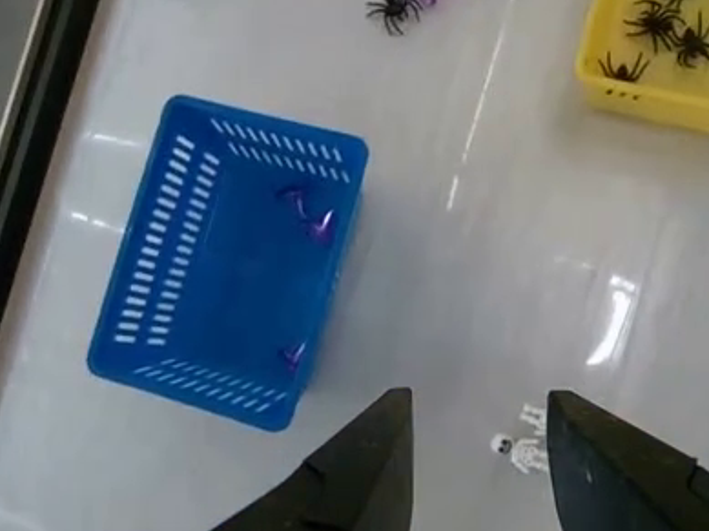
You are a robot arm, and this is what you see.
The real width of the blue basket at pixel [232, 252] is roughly 115 millimeters.
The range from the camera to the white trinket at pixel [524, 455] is 328 millimeters.
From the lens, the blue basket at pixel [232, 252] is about 354 millimeters away.
